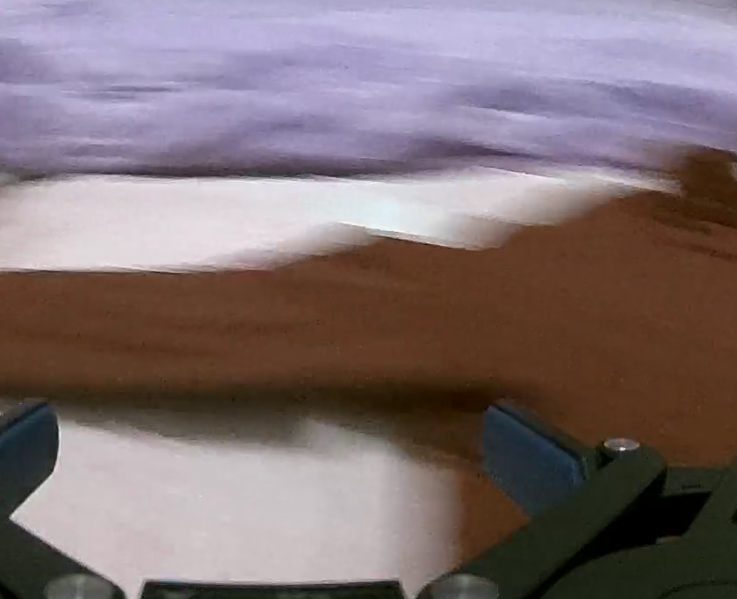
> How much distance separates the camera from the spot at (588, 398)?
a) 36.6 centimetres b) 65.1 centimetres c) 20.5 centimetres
a
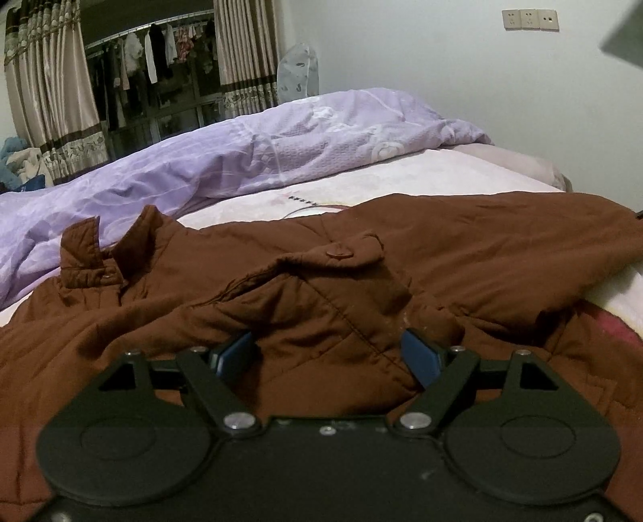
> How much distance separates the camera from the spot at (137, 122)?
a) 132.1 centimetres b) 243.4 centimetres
b
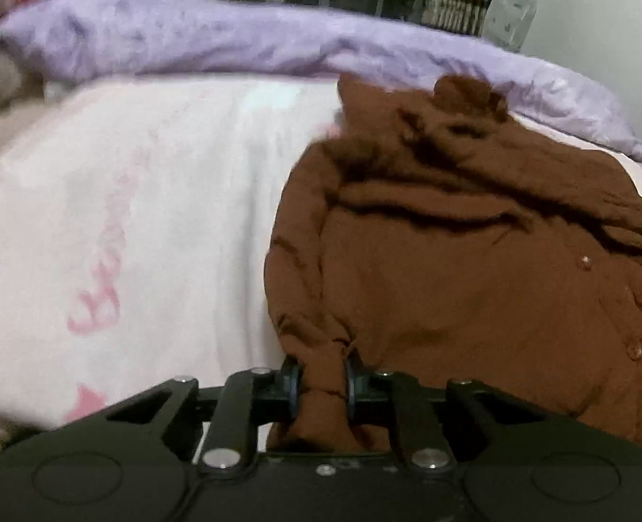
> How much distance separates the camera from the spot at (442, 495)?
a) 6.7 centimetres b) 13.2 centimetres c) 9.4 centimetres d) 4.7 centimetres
d
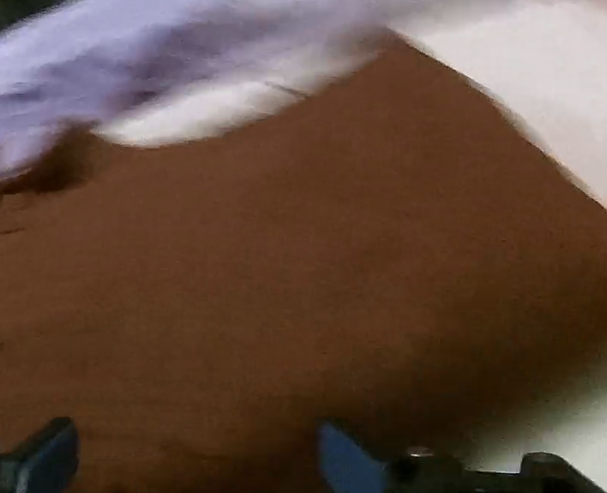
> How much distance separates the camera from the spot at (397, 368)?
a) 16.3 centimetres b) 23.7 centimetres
a
